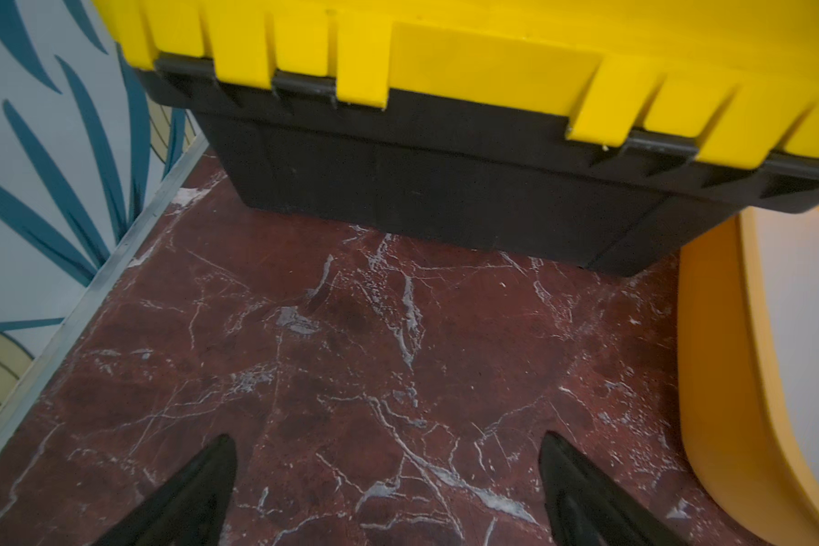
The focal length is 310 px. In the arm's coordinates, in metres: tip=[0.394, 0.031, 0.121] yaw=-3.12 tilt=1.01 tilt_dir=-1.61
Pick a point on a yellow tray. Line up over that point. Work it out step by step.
Yellow tray: at (707, 70)
Going straight down, the gripper lands at: (371, 456)
Gap right in the image ≈ 0.112 m
Gap up in the image ≈ 0.109 m
Image right, in the arm's axes = (cos(yaw), sin(yaw)) = (cos(-3.12), sin(-3.12)) = (-1.000, -0.022)
Image up, in the arm's axes = (-sin(yaw), cos(yaw)) = (0.022, -1.000)
Move = gap right · image right + gap up · image up = 0.112 · (-1.000, -0.022) + 0.109 · (0.022, -1.000) = (-0.110, -0.111) m
Goal = tip + move = (0.394, 0.031) + (-0.110, -0.111) = (0.284, -0.080) m
Distance to move = √((-0.110)² + (-0.111)²) = 0.156 m
Lined up already (within 0.02 m)? 0.156 ≥ 0.02, so no
